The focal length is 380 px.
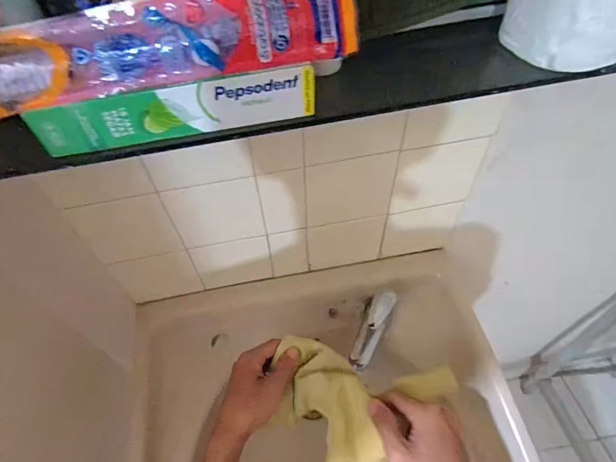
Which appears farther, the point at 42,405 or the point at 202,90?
the point at 42,405

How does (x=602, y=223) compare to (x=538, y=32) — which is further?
(x=602, y=223)

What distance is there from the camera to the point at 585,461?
1.220m

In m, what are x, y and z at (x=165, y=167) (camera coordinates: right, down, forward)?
(-0.150, -0.066, 0.393)

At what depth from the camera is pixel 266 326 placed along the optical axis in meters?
0.615

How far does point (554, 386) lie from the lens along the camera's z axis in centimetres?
130.5

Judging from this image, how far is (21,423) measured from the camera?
53.9 cm

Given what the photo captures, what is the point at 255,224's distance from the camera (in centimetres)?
49.0

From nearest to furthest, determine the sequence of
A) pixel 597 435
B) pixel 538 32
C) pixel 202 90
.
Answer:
pixel 202 90 < pixel 538 32 < pixel 597 435

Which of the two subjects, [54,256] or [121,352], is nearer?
[54,256]

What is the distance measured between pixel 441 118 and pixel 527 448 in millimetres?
410

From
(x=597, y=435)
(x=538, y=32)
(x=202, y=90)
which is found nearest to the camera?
(x=202, y=90)

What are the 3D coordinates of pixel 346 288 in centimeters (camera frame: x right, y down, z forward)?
(6.0, 9.3, 61.5)

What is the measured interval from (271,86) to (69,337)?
24.44 inches

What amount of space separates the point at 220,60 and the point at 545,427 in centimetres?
158.9

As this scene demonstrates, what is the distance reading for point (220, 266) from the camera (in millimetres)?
546

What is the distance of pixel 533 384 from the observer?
137.5 cm

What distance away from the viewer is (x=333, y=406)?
43.0cm

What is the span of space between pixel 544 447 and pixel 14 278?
160.4cm

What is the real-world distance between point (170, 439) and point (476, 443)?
41.5cm

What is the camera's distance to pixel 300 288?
618mm

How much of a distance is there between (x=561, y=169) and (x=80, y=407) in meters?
1.609

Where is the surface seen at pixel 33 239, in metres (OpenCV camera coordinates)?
(-0.417, 0.012, 0.552)
